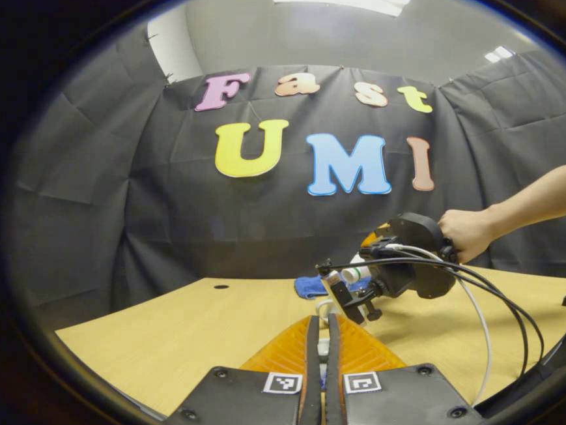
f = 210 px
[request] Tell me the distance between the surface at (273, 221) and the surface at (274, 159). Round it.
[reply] The surface at (273, 221) and the surface at (274, 159) sit about 32 centimetres from each other.
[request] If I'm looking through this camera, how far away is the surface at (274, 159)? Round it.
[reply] The camera sees the surface at (274, 159) at a depth of 90 centimetres.
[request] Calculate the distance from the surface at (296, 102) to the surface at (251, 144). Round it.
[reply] The actual distance between the surface at (296, 102) and the surface at (251, 144) is close to 38 centimetres.
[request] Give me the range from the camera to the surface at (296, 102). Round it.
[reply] The distance from the camera to the surface at (296, 102) is 97 centimetres.
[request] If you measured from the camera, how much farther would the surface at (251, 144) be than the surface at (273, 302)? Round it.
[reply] How much farther the surface at (251, 144) is than the surface at (273, 302) from the camera: 39 centimetres.
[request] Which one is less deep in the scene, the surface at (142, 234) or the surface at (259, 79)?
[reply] Between the surface at (142, 234) and the surface at (259, 79), the one closer to the camera is the surface at (142, 234).
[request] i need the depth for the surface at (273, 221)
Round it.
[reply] Along the camera's viewing axis, the surface at (273, 221) is 87 centimetres out.
